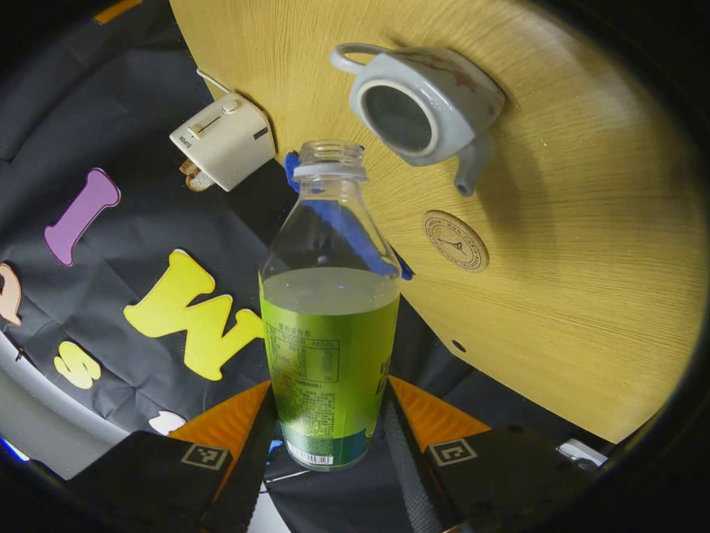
Find the distance between the spot at (368, 249) and the camera.
Answer:
~9.7 cm
what depth is the round coaster at pixel (455, 241) at
Answer:
~28.1 cm
ok so the spot at (228, 261) and the spot at (415, 267), which one is further away from the camera in this shot
Answer:
The spot at (228, 261)
how far is it the spot at (160, 217) to the round coaster at pixel (455, 241)
Answer:
~63.8 cm
please estimate depth for the spot at (405, 404)
Answer:
~10.7 cm
